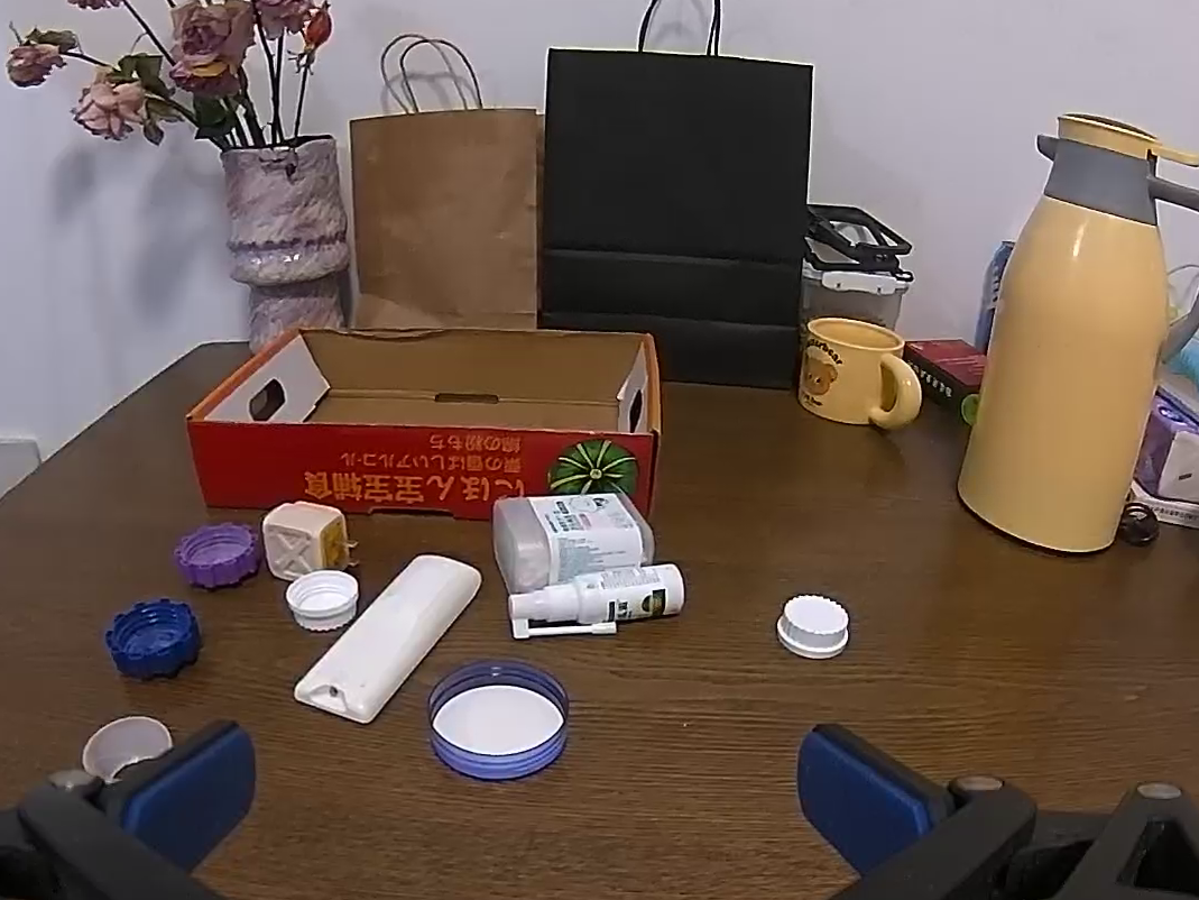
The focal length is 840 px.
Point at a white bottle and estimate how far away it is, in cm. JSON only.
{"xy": [598, 600], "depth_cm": 45.5}
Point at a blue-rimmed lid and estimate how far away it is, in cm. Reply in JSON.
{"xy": [499, 712], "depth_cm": 40.2}
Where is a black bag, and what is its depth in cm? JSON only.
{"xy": [673, 200], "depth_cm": 74.0}
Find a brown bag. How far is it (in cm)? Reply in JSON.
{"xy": [443, 185], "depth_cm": 80.8}
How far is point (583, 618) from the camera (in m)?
0.46
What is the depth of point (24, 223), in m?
0.94
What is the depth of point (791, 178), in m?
0.71
